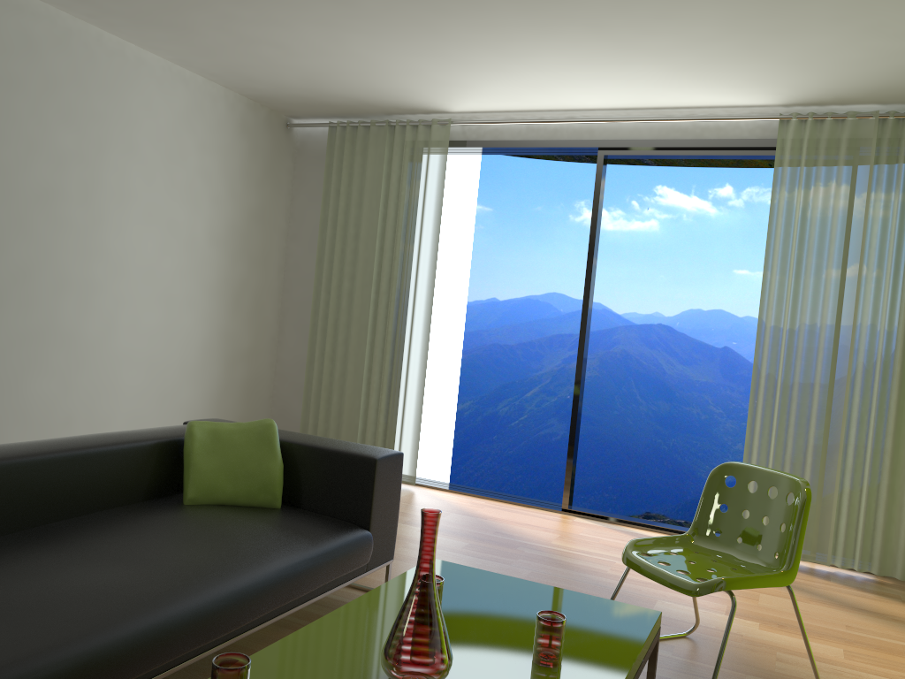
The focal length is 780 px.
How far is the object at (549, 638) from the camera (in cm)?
200.0
